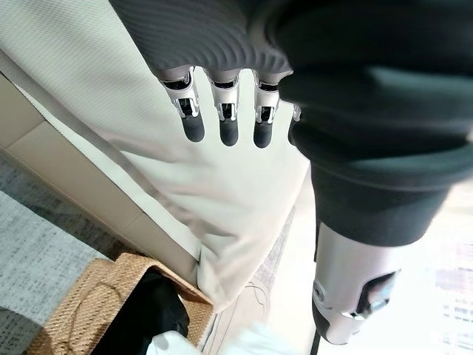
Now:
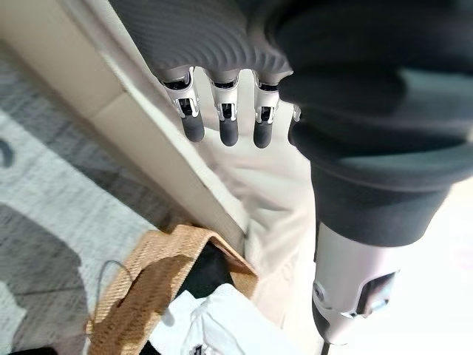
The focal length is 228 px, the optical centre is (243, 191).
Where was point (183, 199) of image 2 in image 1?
[119, 227]
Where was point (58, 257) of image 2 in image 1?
out of view
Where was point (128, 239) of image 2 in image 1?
[70, 269]
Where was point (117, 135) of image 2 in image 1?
[38, 164]
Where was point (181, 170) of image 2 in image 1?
[115, 198]
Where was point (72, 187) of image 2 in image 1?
[6, 216]
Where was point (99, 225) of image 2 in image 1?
[36, 255]
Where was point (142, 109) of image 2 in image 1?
[65, 137]
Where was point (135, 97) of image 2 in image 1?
[56, 126]
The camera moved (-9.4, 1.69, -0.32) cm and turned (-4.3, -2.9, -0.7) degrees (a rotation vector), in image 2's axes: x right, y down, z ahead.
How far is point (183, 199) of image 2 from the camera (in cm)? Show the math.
Same point in image 1: (119, 227)
Lens distortion: small
With the camera's turn undone = (119, 227) rotated by (4.3, 2.9, 0.7) degrees = (134, 208)
Disparity in x = 134 - 183 = -49 px
Pixels from centre = 134 - 243 = -109 px
Depth = (focal length · move right - pixels from centre · move ahead) / disparity = (228 · (-9.4) - (-109) · (-0.32)) / (-49) = (-2143.2 - 34.88) / (-49) = -2178.08 / (-49) = 44.5 cm
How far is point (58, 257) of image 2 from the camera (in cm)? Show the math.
Same point in image 1: out of view, so can't triangulate
Estimated depth ≈ 48.3 cm
